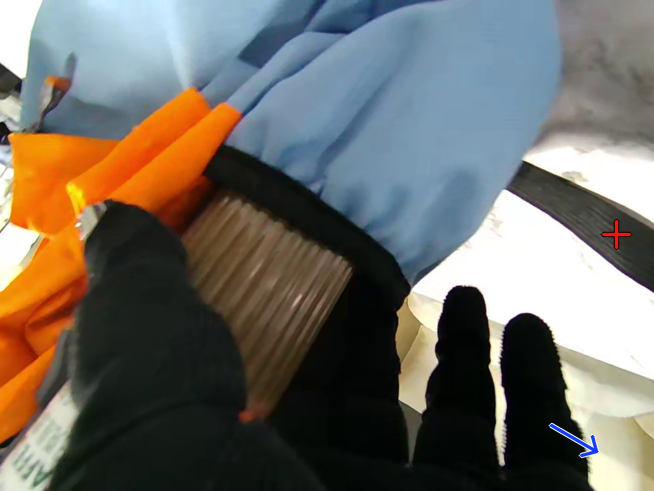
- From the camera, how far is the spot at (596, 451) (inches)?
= 18.8
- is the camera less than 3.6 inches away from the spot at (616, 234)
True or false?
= False.
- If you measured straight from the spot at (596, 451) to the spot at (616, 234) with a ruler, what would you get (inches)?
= 18.9
